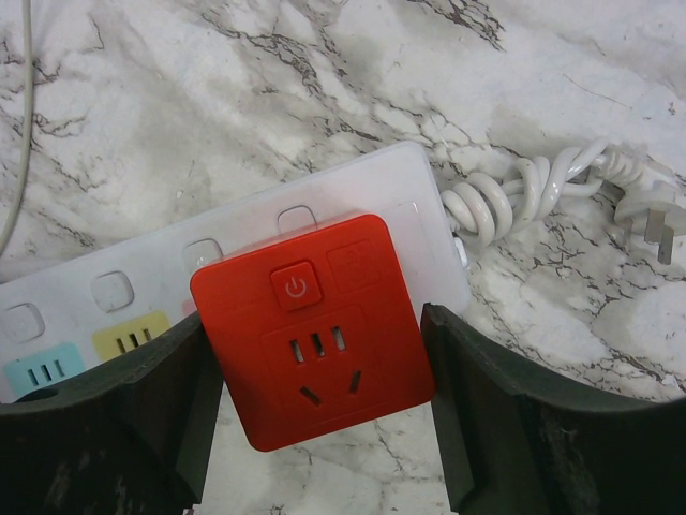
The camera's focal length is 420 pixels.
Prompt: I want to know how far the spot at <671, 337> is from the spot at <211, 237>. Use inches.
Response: Approximately 9.1 inches.

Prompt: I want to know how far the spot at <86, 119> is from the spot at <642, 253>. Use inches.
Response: Approximately 11.3 inches.

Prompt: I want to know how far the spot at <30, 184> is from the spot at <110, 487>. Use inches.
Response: Approximately 7.6 inches.

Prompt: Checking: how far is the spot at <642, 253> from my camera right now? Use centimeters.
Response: 21.0 centimeters from the camera.

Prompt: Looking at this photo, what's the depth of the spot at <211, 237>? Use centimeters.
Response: Somewhere near 17.9 centimeters.

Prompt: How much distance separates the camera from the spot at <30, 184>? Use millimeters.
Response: It's 207 millimeters away.

